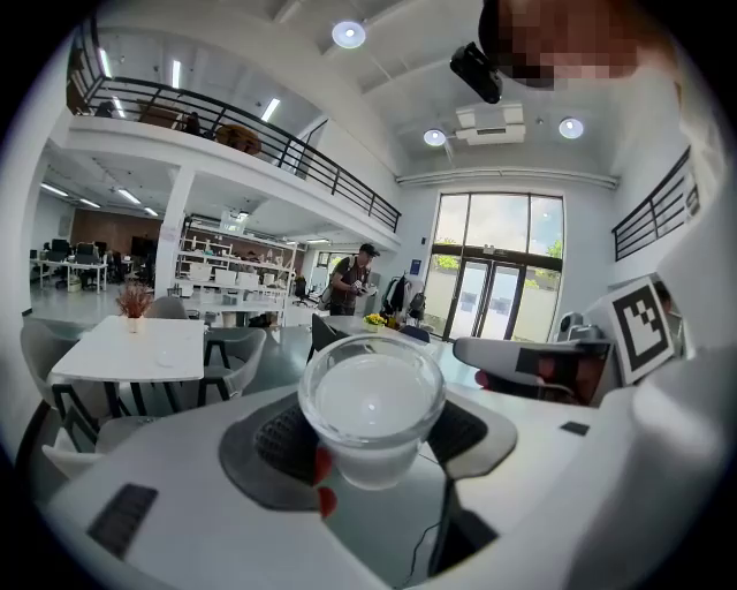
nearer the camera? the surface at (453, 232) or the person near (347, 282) the person near (347, 282)
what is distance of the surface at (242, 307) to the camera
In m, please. approximately 2.663m
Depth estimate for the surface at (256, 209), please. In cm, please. approximately 356.1cm
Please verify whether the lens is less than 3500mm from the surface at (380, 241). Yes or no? no
